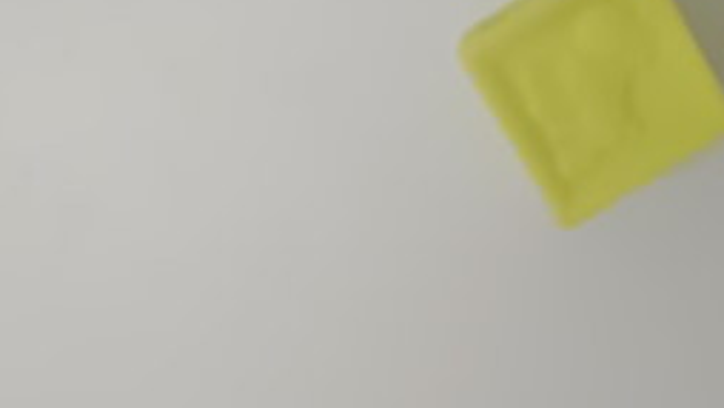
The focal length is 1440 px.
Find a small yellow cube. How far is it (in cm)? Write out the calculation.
Position in the image: (600, 78)
Edge pixels: (507, 136), (686, 28)
Size in the image = √((686 − 507)² + (136 − 28)²) = 209 px
True size ≈ 5.2 cm
Distance = focal length × true size ÷ size in the image = 1440 × 5.2 ÷ 209 = 35.8 cm
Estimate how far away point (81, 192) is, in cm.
42.5
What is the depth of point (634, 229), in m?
0.426
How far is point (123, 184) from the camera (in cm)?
42.4
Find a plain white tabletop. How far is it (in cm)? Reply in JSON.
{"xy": [58, 186], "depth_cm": 42.5}
